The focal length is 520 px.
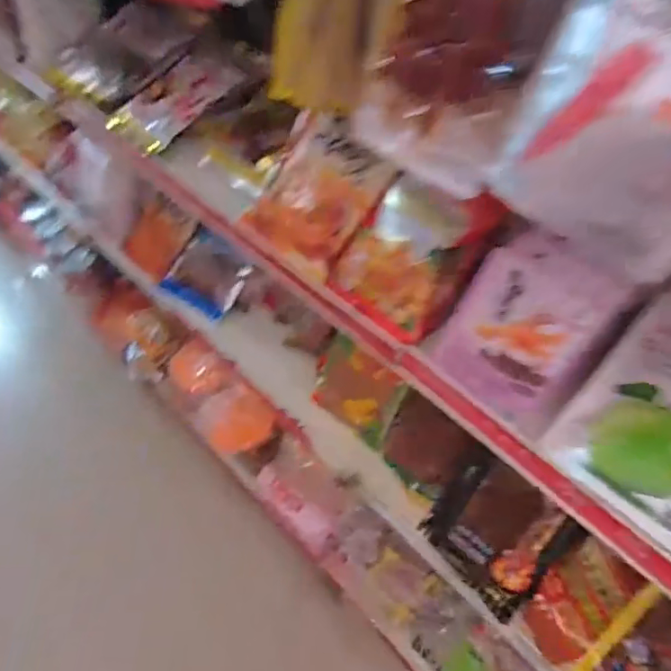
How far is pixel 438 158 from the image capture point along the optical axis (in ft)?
1.421

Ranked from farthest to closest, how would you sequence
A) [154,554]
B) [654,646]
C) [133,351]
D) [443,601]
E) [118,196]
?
[154,554] > [133,351] > [118,196] > [443,601] > [654,646]

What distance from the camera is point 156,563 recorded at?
1807 mm

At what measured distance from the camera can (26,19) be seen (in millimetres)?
984

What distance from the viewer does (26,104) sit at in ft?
4.751

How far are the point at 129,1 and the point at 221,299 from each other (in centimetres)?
58.2

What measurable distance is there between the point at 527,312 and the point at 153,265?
0.945m

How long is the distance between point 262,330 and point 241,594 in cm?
109.3

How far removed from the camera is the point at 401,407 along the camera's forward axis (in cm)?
92.6

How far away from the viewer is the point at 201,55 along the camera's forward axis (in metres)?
1.037

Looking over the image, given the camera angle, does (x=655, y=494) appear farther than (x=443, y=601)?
No

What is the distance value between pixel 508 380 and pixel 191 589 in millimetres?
1590

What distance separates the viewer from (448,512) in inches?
34.01

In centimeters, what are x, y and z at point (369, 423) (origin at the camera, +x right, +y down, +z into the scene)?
(6.2, 16.1, 95.4)

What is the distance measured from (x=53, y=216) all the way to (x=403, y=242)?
132.2 centimetres

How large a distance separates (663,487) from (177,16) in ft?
3.742

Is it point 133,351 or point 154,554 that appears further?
point 154,554

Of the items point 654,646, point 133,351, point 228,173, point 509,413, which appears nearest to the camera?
point 509,413

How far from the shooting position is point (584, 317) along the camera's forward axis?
21.11 inches

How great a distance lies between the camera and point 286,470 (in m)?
1.099

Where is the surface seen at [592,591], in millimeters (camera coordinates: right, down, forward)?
(366, 365, 740)

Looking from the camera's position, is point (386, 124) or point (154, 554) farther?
point (154, 554)

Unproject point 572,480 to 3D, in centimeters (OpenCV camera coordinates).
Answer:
(25.4, 15.6, 55.7)
